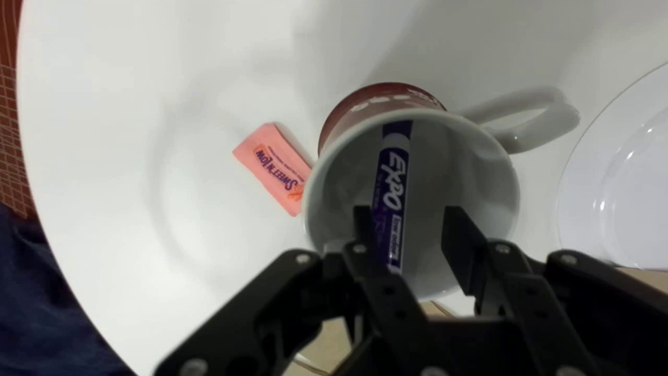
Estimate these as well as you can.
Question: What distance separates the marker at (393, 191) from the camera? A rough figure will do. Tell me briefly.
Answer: It's about 187 millimetres away.

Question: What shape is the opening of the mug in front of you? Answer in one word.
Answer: Round

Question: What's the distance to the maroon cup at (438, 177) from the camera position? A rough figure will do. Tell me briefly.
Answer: Depth: 248 millimetres.

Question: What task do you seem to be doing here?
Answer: Handling a marker in a mug

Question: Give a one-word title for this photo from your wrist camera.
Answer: Mug

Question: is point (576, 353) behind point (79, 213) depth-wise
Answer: no

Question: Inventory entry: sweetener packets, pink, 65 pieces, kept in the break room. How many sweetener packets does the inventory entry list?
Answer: 65 pieces

